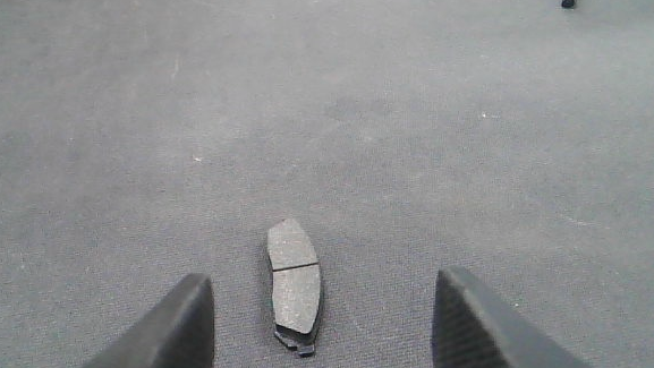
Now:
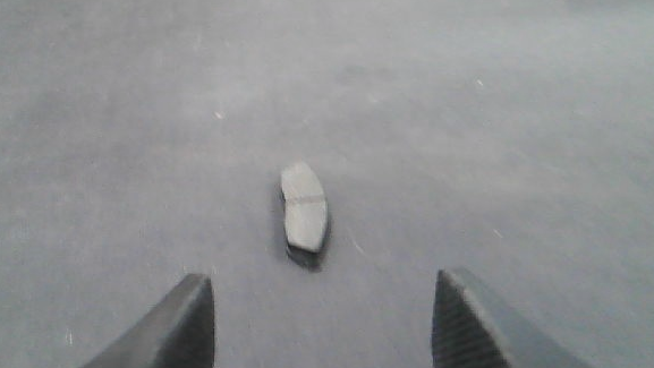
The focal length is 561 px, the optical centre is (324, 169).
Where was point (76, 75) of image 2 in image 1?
[39, 112]
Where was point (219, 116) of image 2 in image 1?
[197, 159]
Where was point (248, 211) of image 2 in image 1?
[230, 279]
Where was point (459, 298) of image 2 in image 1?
on the gripper
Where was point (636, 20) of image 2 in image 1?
[646, 40]
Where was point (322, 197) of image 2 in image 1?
[314, 262]
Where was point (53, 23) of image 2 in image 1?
[17, 50]
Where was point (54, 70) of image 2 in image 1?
[16, 107]
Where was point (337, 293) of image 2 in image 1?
out of view
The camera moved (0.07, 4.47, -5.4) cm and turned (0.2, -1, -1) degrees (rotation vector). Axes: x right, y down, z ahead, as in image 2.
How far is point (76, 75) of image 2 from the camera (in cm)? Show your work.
Same point in image 1: (39, 112)
Lens distortion: small
Without the rotation = (39, 112) rotated by (-0.2, 1, 1) degrees = (52, 110)
Disparity in y = 110 − 75 = 35 px
Pixels from centre = 110 − 169 = -59 px
Depth = (focal length × move down − pixels from centre × move ahead) / disparity = (561 × 4.47 − (-59) × (-5.4)) / 35 = (2507.67 − 318.6) / 35 = 2189.07 / 35 = 62.5 cm
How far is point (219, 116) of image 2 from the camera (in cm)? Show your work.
Same point in image 1: (197, 159)
Lens distortion: small
Without the rotation = (197, 159) rotated by (-0.2, 1, 1) degrees = (207, 159)
Disparity in y = 159 − 116 = 43 px
Pixels from centre = 159 − 169 = -10 px
Depth = (focal length × move down − pixels from centre × move ahead) / disparity = (561 × 4.47 − (-10) × (-5.4)) / 43 = (2507.67 − 54) / 43 = 2453.67 / 43 = 57.1 cm
